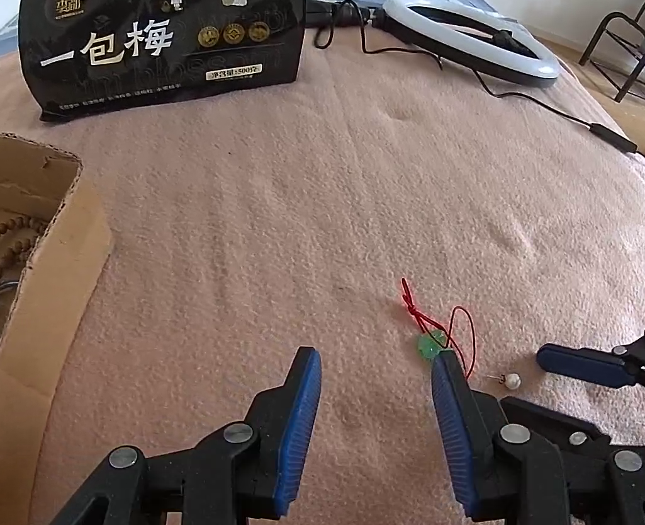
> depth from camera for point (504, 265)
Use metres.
0.228
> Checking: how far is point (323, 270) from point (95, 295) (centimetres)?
12.8
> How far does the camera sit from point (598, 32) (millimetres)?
1266
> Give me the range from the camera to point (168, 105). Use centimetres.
27.8
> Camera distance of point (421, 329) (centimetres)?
19.7
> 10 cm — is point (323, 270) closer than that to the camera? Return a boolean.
False
